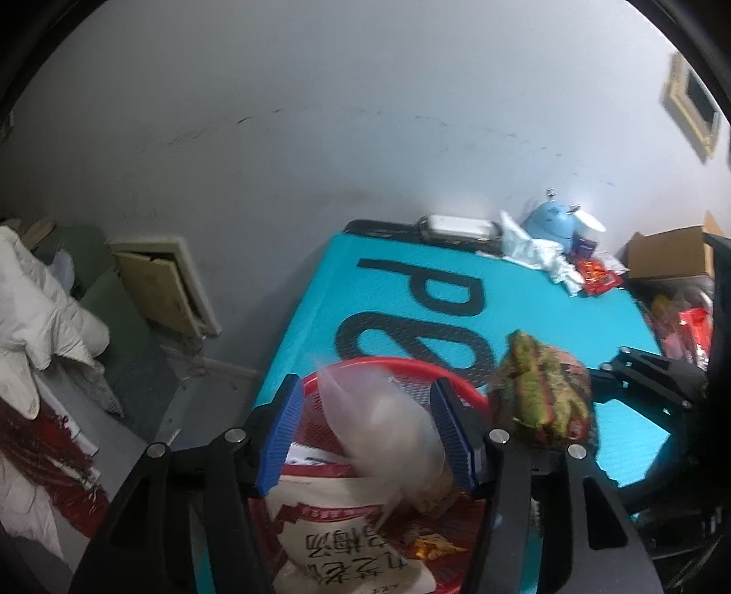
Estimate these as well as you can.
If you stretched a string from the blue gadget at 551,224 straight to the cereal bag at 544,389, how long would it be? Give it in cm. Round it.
Around 40 centimeters, point to point.
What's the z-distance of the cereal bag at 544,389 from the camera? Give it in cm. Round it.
The depth is 9 centimeters.
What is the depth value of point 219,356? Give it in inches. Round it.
It's roughly 38 inches from the lens.
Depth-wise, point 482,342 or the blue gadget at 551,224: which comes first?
Point 482,342 is closer.
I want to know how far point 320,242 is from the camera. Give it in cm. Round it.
I'd say 55 centimeters.
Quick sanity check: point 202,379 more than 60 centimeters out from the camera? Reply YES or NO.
YES
